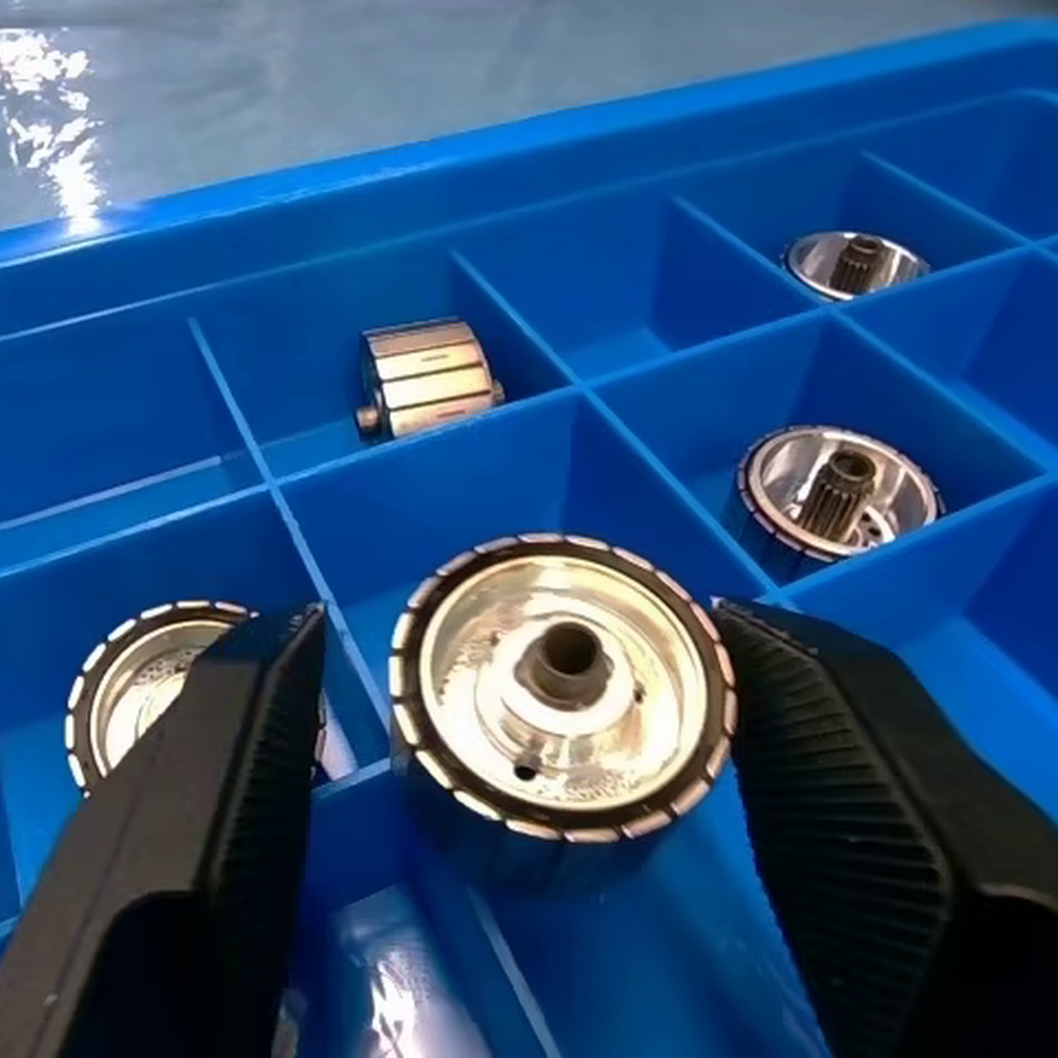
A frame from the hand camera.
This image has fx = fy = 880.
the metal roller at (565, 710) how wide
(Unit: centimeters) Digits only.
3.5

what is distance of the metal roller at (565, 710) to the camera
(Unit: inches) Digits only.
3.5

